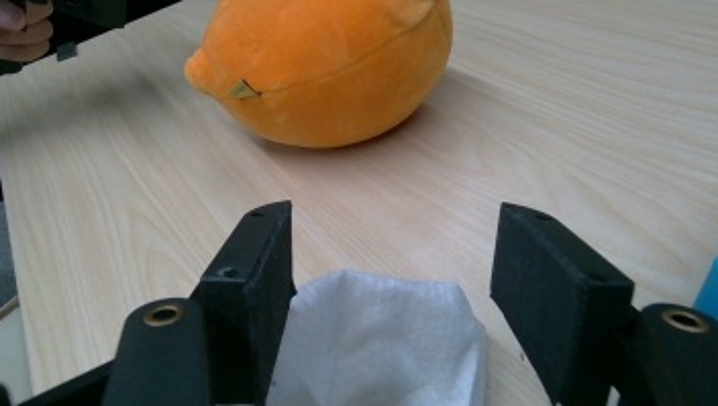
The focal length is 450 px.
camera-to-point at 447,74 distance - 0.314 metres
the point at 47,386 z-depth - 0.187 metres
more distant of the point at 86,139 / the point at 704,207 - the point at 86,139
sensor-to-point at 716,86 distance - 0.253 metres
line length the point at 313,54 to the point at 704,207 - 0.189 metres
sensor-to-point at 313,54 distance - 0.212 metres
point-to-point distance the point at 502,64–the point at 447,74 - 0.038 metres
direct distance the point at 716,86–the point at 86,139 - 0.424 metres
